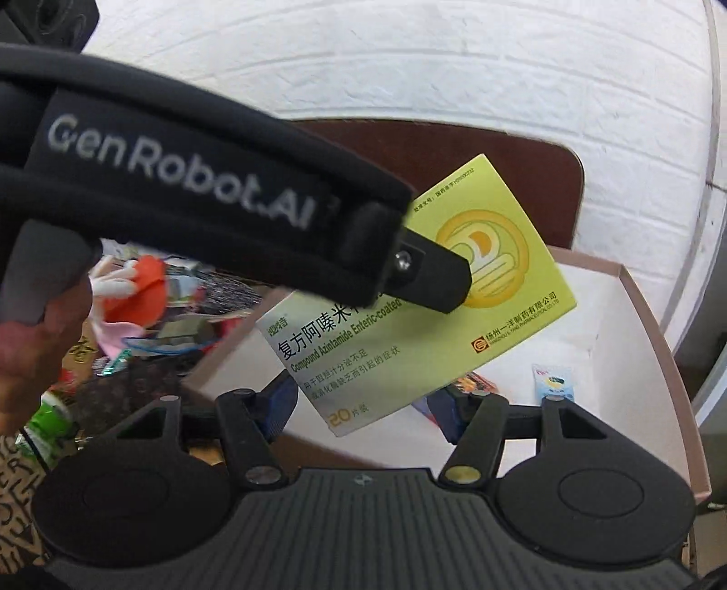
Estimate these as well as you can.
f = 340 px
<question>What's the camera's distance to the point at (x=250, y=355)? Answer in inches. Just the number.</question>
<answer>8.5</answer>
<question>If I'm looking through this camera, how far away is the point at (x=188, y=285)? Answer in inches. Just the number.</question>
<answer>15.3</answer>
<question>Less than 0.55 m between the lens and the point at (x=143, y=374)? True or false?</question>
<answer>True</answer>
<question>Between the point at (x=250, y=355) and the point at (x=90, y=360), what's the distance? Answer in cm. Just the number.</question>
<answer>25.6</answer>
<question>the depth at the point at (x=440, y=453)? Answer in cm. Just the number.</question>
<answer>25.9</answer>
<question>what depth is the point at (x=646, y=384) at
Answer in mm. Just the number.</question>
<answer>195</answer>
